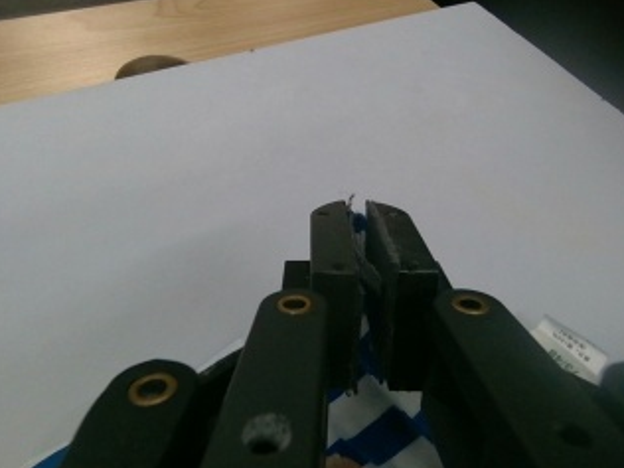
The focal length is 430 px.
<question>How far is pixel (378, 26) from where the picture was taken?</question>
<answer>roughly 28.8 cm</answer>
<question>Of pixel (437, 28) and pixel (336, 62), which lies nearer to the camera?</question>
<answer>pixel (336, 62)</answer>
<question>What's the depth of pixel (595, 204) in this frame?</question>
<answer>roughly 22.4 cm</answer>
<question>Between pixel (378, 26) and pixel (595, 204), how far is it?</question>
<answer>roughly 17.5 cm</answer>
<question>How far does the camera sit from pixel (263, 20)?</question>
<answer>roughly 30.4 cm</answer>
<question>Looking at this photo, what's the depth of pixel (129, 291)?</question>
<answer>roughly 15.3 cm</answer>
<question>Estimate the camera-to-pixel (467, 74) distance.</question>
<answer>roughly 27.3 cm</answer>
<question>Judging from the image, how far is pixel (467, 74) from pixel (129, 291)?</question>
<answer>roughly 23.8 cm</answer>
